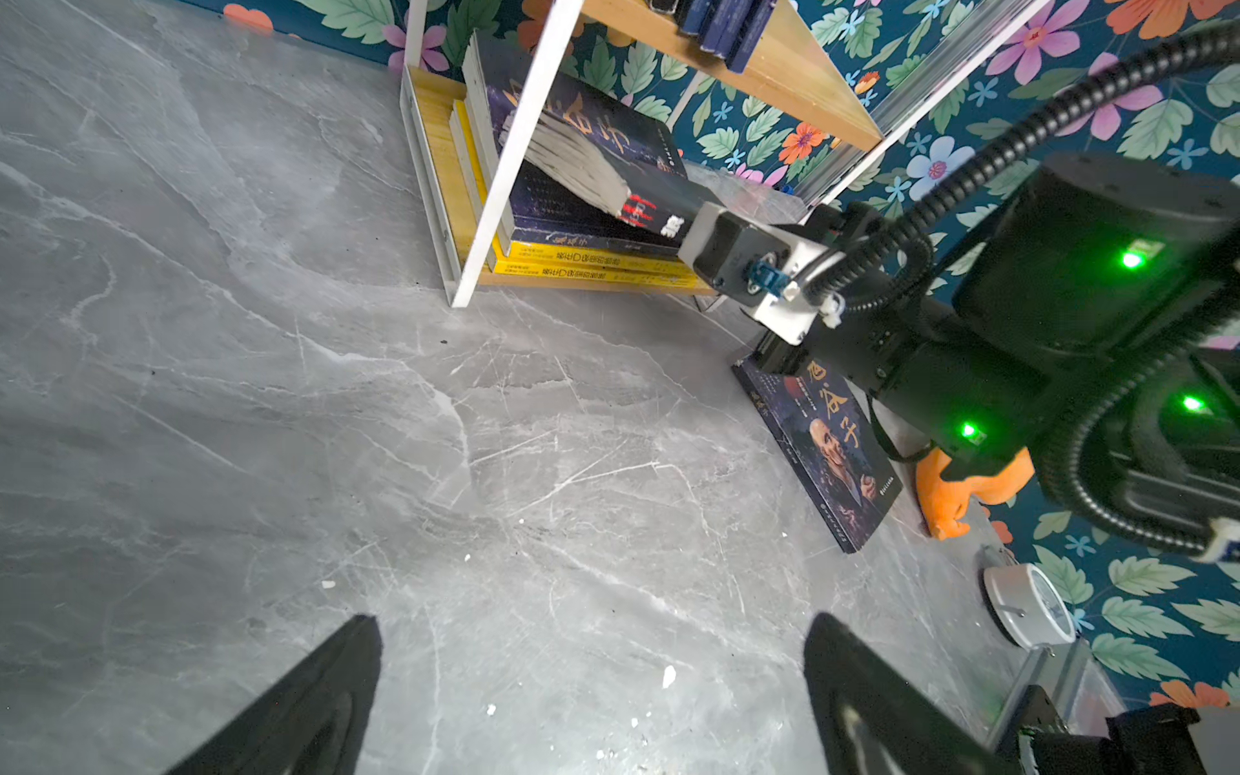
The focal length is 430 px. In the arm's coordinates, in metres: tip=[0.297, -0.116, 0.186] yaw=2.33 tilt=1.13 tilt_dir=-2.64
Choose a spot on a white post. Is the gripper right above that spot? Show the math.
White post: pixel (510, 165)
Where the gripper would land: (427, 683)
Gap right in the image ≈ -0.027 m (as if seen from straight overhead; perspective puts the point's pixel right of the landing spot)
Gap up in the image ≈ 0.209 m
Image right, in the arm's axes = (cos(yaw), sin(yaw)) = (cos(2.33), sin(2.33)) = (-0.688, 0.725)
Image up, in the arm's axes = (-sin(yaw), cos(yaw)) = (-0.725, -0.688)
Move = gap right · image right + gap up · image up = -0.027 · (-0.688, 0.725) + 0.209 · (-0.725, -0.688) = (-0.133, -0.163) m
Target = tip + move = (0.297, -0.116) + (-0.133, -0.163) = (0.164, -0.279) m
Distance to move = √((-0.133)² + (-0.163)²) = 0.210 m
Lined up (within 0.02 m)? 0.210 ≥ 0.02, so no
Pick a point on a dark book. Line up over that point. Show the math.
Dark book: pixel (755, 36)
Where the gripper would land: (427, 683)
Gap right in the image ≈ 0.052 m
Gap up in the image ≈ 0.222 m
Image right, in the arm's axes = (cos(yaw), sin(yaw)) = (cos(2.33), sin(2.33)) = (-0.688, 0.725)
Image up, in the arm's axes = (-sin(yaw), cos(yaw)) = (-0.725, -0.688)
Move = gap right · image right + gap up · image up = 0.052 · (-0.688, 0.725) + 0.222 · (-0.725, -0.688) = (-0.197, -0.115) m
Target = tip + move = (0.297, -0.116) + (-0.197, -0.115) = (0.100, -0.231) m
Distance to move = √((-0.197)² + (-0.115)²) = 0.228 m
Already lined up (within 0.02 m)? 0.228 ≥ 0.02, so no
